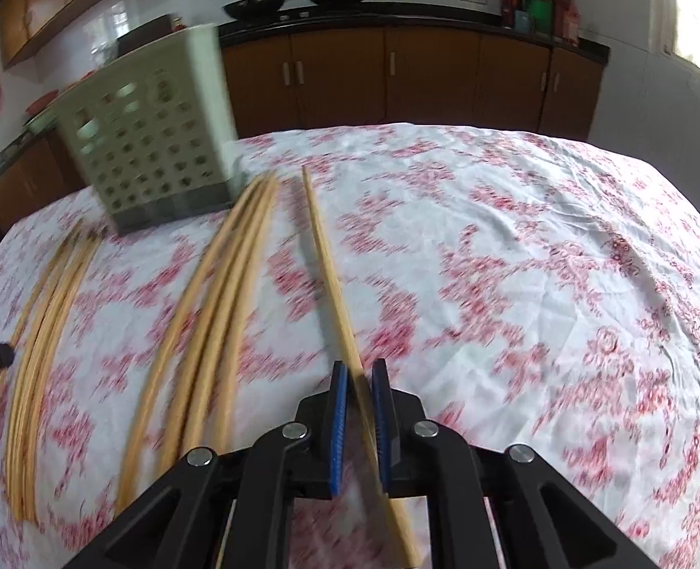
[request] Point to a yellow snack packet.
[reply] yellow snack packet not visible
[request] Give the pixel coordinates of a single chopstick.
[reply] <331, 278>
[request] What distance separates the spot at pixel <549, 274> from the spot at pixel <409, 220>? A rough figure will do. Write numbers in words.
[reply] ten centimetres
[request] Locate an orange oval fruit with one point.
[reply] no orange oval fruit in this image
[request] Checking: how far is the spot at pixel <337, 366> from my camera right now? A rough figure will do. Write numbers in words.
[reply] eleven centimetres
